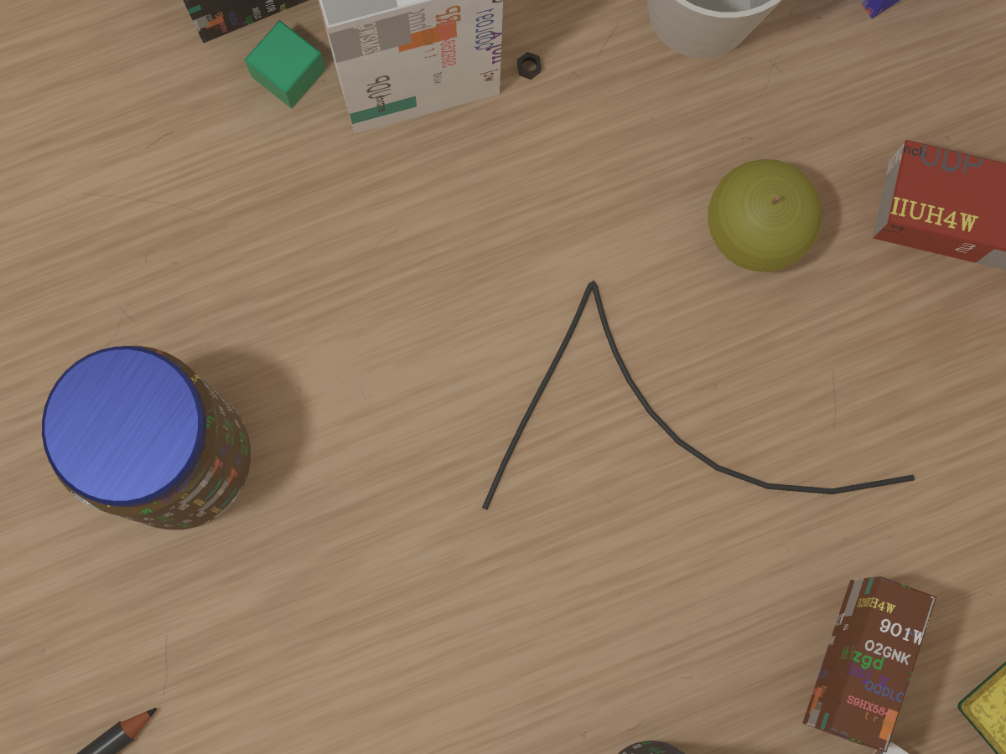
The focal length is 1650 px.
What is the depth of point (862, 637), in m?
0.83
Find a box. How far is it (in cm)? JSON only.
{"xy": [869, 661], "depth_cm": 83.2}
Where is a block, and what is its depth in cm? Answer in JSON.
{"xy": [285, 64], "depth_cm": 91.7}
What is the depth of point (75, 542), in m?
0.91
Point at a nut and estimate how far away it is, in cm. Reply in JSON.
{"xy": [529, 58], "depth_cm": 94.6}
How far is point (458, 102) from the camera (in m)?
0.94
